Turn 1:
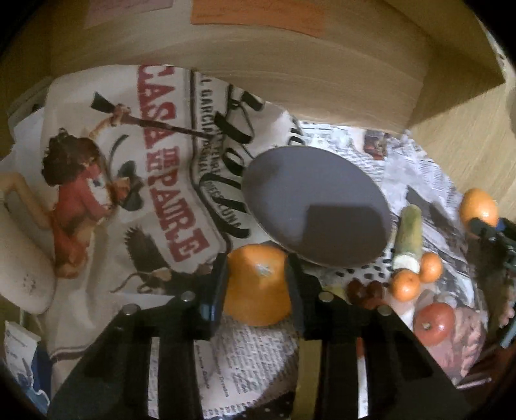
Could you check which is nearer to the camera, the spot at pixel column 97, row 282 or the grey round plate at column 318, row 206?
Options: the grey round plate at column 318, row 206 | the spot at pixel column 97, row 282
the spot at pixel column 97, row 282
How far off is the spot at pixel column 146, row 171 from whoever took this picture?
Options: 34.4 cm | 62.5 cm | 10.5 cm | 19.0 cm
19.0 cm
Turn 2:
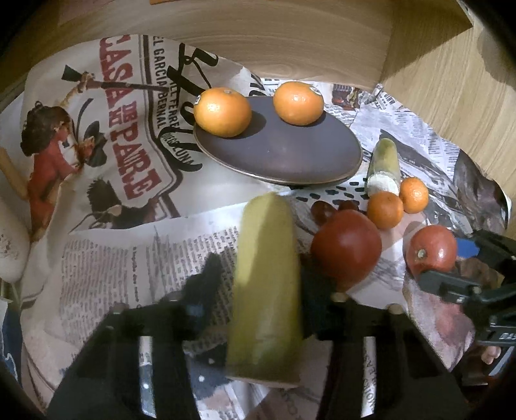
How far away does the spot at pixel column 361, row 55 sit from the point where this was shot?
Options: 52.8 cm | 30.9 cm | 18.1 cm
30.9 cm
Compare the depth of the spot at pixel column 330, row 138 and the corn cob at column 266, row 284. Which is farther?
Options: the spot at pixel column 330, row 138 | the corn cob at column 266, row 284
the spot at pixel column 330, row 138
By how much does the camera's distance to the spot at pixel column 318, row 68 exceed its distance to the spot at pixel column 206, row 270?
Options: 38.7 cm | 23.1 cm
23.1 cm
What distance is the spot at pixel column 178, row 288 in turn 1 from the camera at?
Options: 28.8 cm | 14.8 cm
14.8 cm
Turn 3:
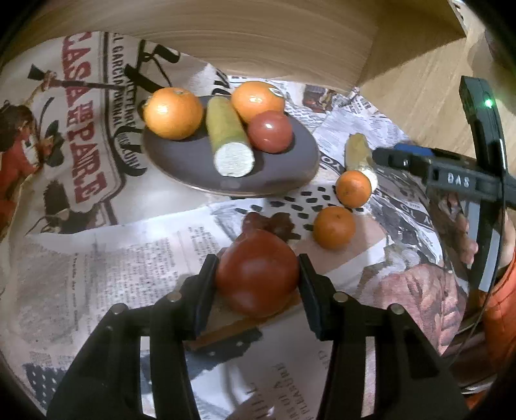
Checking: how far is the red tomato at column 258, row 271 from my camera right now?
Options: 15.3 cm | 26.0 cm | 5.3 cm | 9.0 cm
9.0 cm
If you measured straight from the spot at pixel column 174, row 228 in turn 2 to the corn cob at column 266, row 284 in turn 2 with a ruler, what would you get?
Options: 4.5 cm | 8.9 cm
8.9 cm
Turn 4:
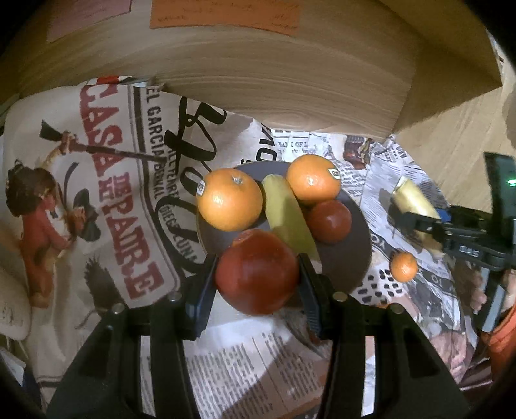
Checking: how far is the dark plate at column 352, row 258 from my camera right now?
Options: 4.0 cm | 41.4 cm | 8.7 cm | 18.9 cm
18.9 cm
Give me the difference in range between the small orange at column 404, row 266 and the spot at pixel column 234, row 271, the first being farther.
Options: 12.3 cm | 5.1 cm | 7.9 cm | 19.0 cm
7.9 cm
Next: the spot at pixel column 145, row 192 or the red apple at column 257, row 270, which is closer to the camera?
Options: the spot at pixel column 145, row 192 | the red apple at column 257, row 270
the red apple at column 257, row 270
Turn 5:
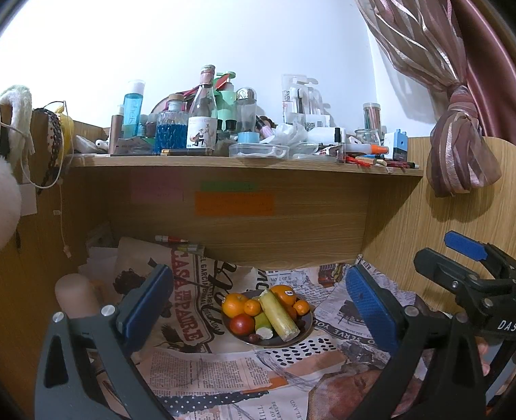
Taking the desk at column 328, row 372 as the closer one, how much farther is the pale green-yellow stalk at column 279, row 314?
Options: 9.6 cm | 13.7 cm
9.6 cm
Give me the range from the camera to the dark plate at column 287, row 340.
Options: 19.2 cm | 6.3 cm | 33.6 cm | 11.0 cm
33.6 cm
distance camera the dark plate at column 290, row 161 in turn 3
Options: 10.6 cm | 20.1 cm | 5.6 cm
20.1 cm
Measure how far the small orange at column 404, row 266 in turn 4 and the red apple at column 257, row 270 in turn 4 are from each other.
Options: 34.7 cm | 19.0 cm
19.0 cm
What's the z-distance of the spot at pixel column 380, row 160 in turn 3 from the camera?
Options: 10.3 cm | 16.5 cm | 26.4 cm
16.5 cm
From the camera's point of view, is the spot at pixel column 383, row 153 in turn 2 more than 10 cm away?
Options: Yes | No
Yes
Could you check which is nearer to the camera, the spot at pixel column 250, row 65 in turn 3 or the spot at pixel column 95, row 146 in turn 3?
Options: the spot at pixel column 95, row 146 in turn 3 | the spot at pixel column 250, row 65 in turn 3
the spot at pixel column 95, row 146 in turn 3
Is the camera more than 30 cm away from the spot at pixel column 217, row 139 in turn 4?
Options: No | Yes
No
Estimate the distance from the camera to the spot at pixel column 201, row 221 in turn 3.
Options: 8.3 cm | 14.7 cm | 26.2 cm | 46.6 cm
14.7 cm
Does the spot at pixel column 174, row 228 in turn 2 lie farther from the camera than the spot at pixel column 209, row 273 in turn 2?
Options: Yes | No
Yes
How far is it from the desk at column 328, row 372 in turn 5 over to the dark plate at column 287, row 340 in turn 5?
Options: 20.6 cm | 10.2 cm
10.2 cm
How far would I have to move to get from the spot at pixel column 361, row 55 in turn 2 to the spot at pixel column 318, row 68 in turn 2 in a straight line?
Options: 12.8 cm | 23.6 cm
12.8 cm
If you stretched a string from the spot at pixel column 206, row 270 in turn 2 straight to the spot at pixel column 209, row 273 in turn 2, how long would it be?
0.3 cm
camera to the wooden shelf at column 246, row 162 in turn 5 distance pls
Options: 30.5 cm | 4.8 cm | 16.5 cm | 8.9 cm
30.5 cm
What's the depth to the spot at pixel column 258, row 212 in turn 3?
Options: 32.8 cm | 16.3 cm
16.3 cm
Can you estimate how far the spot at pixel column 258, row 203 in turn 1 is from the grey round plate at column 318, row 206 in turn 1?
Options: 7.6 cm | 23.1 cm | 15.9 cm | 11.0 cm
7.6 cm
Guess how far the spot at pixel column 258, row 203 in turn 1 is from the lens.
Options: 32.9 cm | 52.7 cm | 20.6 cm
20.6 cm
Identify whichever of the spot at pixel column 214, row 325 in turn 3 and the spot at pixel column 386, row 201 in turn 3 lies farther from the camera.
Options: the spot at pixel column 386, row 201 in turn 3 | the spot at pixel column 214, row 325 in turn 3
the spot at pixel column 386, row 201 in turn 3
